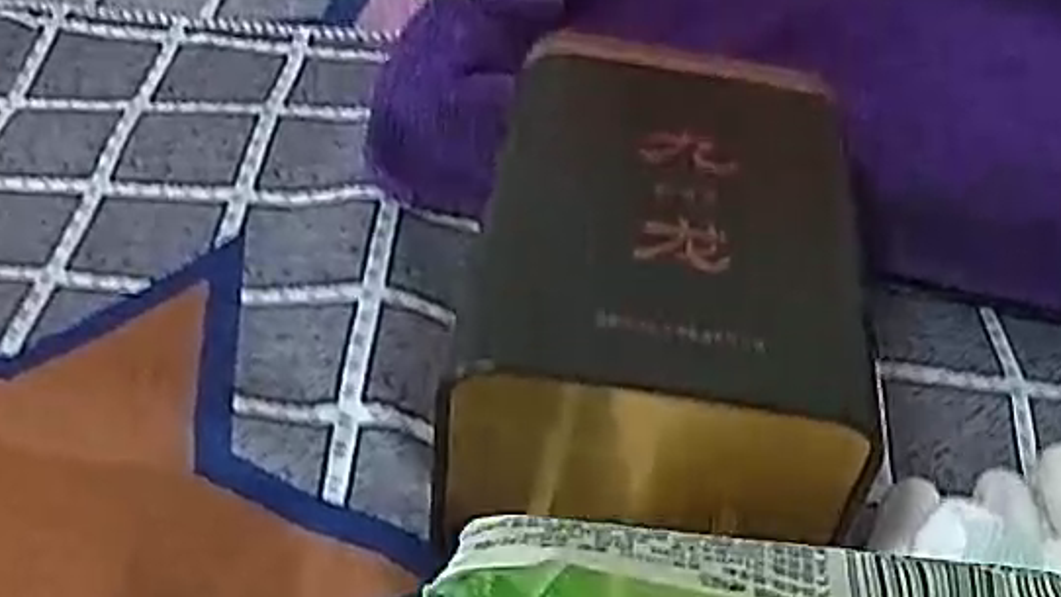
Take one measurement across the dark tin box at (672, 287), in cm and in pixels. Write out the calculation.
Physical span ≈ 7.7 cm
Edges: (464, 284), (865, 290)
Span in the image = √((865 - 464)² + (290 - 284)²) = 401 px
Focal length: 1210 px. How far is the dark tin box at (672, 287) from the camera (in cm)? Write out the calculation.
Depth = focal length · physical span / span in the image = 1210 · 7.7 / 401 = 23.2 cm
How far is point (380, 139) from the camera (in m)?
0.305
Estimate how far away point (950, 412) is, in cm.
30.4
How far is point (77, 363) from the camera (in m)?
0.257
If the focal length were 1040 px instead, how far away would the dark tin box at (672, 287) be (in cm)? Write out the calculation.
Depth = focal length · physical span / span in the image = 1040 · 7.7 / 401 = 20.0 cm
